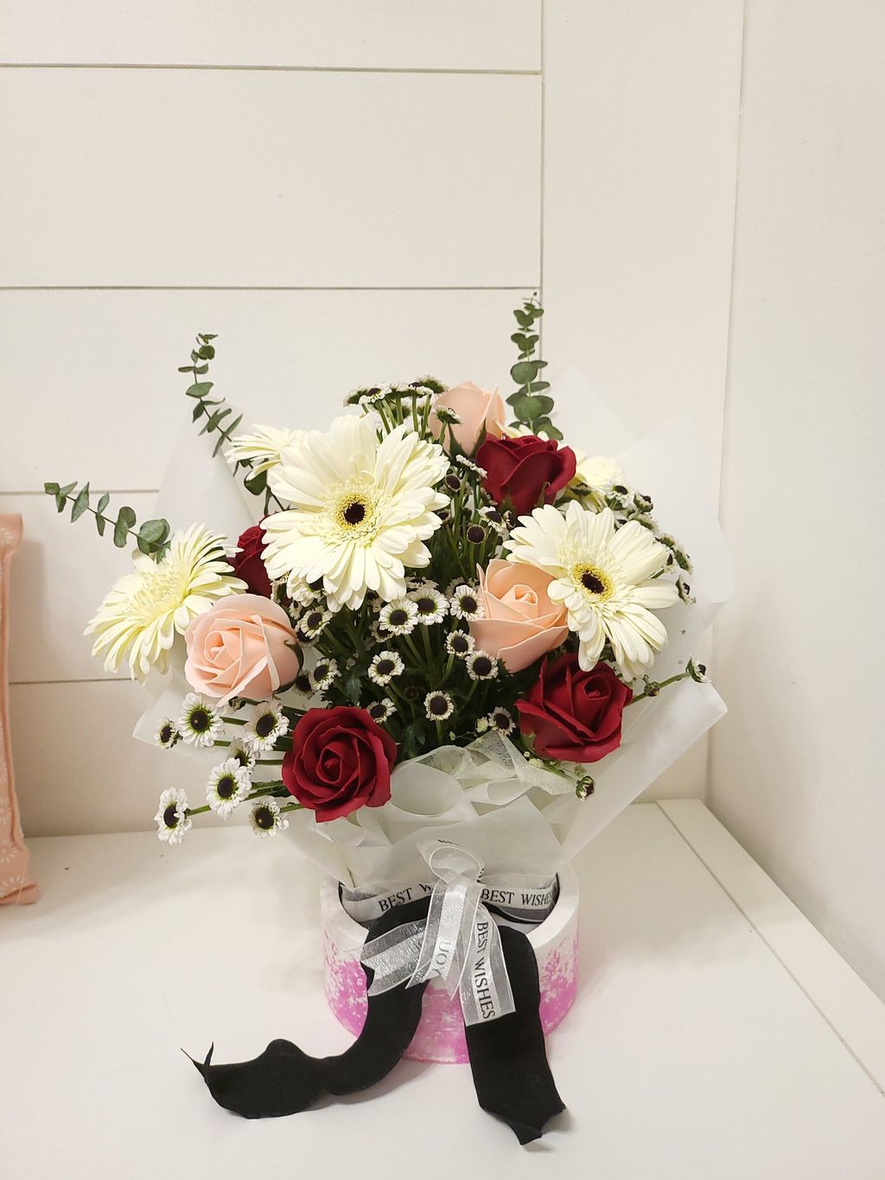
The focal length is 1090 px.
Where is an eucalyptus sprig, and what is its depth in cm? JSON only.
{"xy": [529, 373], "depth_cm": 69.7}
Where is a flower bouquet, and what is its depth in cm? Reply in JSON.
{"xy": [412, 701], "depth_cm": 58.9}
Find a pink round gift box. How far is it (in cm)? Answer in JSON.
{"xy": [436, 1002], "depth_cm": 60.0}
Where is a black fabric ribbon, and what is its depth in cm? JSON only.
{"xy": [386, 1043], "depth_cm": 58.3}
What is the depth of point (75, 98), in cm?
75.3
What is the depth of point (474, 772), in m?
0.582
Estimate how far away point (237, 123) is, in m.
0.764
